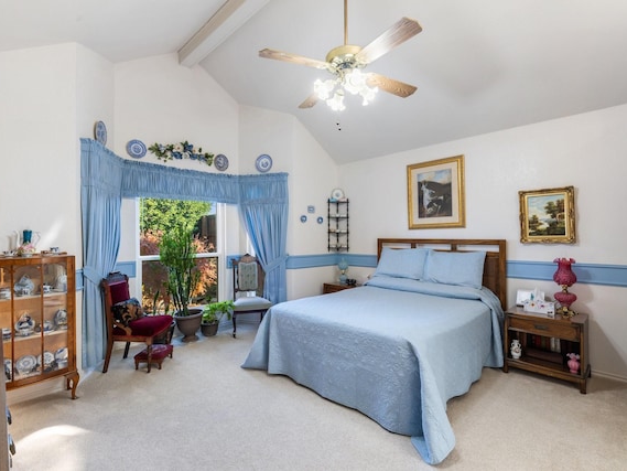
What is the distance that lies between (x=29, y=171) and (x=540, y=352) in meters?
5.10

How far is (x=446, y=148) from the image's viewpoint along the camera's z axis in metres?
4.24

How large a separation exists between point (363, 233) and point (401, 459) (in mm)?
3434

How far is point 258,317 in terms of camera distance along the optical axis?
5003mm

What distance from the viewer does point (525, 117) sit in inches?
139

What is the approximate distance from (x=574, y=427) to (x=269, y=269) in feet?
11.9

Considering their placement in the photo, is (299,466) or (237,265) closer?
(299,466)

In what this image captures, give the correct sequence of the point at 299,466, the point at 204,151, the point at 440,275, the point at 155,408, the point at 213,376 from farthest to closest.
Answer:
1. the point at 204,151
2. the point at 440,275
3. the point at 213,376
4. the point at 155,408
5. the point at 299,466

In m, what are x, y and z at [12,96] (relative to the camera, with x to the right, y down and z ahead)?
(-2.52, -1.16, 2.66)

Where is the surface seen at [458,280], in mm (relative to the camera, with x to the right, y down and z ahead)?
(1628, 507, 3692)

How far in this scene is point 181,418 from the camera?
2453 millimetres

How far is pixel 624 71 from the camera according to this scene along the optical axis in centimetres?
286

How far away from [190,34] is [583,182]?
4579 millimetres

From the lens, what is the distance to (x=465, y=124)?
3892mm

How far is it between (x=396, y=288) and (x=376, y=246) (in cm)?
113

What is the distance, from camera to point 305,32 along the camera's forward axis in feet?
11.4

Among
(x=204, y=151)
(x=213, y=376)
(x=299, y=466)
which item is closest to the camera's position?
(x=299, y=466)

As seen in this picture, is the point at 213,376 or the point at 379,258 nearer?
the point at 213,376

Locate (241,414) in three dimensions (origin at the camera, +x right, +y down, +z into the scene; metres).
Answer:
(-0.56, 1.39, 2.51)

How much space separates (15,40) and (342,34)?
2.87 m

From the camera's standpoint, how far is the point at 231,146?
506 centimetres

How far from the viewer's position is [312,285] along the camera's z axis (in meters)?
5.08
